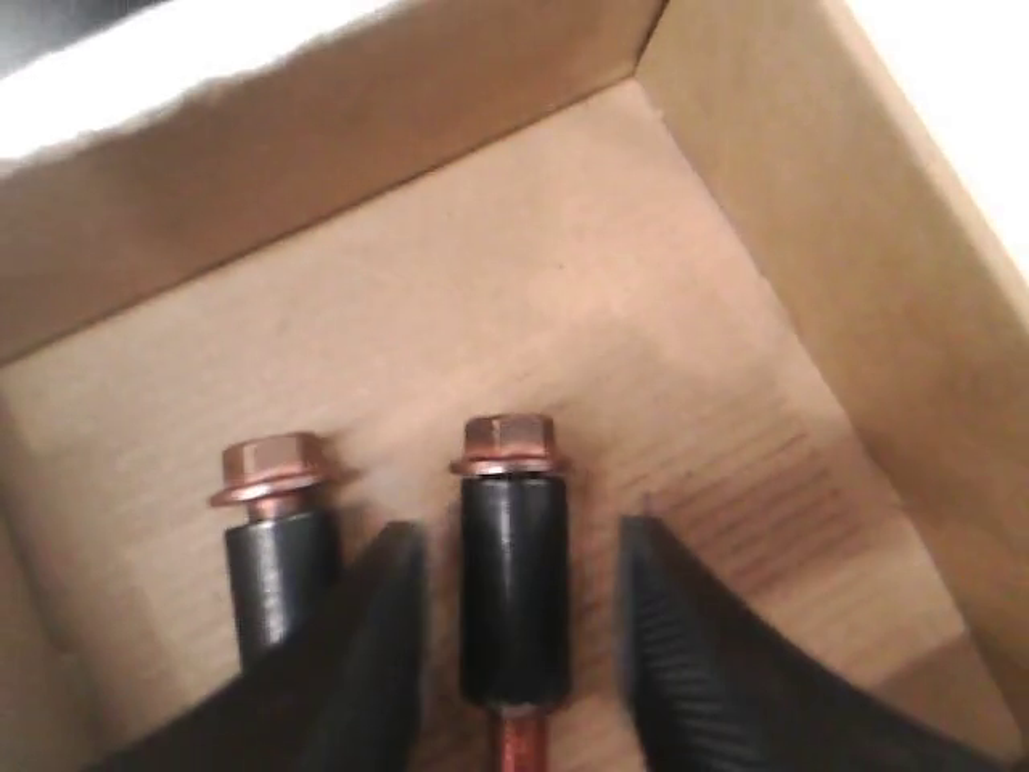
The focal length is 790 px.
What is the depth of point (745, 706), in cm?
6.9
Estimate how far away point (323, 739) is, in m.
0.067
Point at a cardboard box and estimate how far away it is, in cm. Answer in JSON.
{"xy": [759, 314], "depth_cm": 13.7}
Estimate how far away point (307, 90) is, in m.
0.101
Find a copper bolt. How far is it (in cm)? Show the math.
Location: (269, 473)
Endpoints: (262, 437), (275, 516)
Apparent size = √((275 − 262)² + (516 − 437)²) = 80 px
Physical size ≈ 1.2 cm
Distance = focal length × physical size ÷ apparent size = 790 × 1.2 ÷ 80 = 11.8 cm
